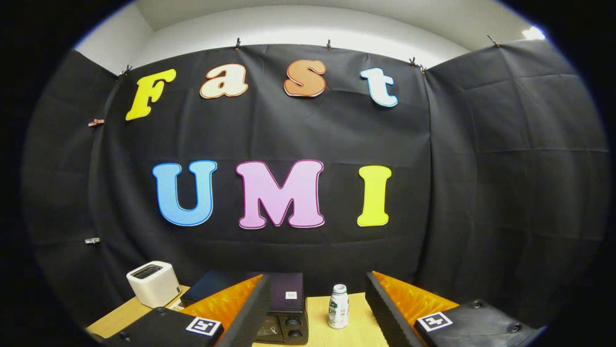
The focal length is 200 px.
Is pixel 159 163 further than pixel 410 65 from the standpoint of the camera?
No

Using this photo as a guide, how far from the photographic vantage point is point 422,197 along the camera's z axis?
938 mm

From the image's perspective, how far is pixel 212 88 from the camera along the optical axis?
36.18 inches

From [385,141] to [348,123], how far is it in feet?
0.690

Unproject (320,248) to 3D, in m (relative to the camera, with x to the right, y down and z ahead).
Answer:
(0.054, 0.378, 0.850)

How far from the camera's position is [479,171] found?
0.681 meters

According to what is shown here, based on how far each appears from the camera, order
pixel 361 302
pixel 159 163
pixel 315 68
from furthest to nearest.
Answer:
pixel 315 68 > pixel 159 163 > pixel 361 302

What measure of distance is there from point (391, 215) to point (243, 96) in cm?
98.3

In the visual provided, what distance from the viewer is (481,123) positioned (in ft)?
2.202

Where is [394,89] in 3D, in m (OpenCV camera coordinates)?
(0.483, -0.566, 1.011)

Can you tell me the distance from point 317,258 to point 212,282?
1.593ft

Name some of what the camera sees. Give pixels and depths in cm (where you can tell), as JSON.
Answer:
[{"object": "small white bottle", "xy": [339, 307], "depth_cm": 46.0}, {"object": "dark toaster oven", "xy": [287, 316], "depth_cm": 36.5}, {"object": "white pop-up toaster", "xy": [153, 283]}]

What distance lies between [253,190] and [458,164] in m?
0.983

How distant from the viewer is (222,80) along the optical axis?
93.0 cm

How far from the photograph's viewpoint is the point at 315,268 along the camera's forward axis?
2.734ft

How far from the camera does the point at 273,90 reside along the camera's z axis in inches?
36.59

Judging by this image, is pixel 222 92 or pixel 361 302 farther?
pixel 222 92

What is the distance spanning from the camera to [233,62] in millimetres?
945
